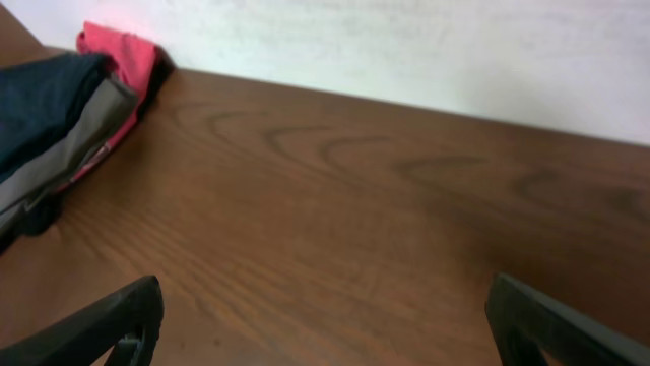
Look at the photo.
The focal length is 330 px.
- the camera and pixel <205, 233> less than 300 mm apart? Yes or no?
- No
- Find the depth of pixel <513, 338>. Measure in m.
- Maybe 0.082 m.
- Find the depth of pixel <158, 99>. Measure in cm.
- It's roughly 58.5 cm from the lens.
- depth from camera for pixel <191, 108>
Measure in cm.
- 55.5 cm, roughly.
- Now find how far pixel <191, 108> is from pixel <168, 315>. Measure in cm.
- Roughly 33.6 cm in a straight line.
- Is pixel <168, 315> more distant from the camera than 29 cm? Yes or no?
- Yes
